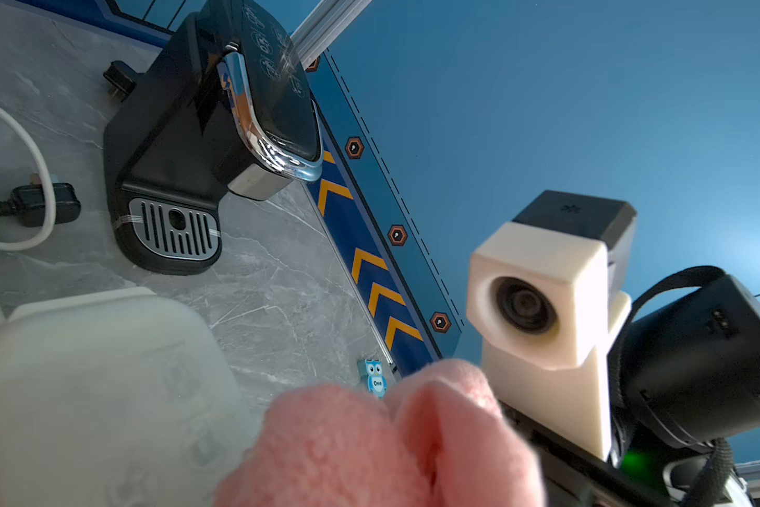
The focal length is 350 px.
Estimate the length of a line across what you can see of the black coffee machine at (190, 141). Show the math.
True size ≈ 26.0 cm
Opposite edges: (108, 203), (299, 61)
Size in the image = √((299 − 108)² + (203 − 61)²) = 238 px
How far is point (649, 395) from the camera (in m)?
0.17
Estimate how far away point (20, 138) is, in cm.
35.6
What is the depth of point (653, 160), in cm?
55.7
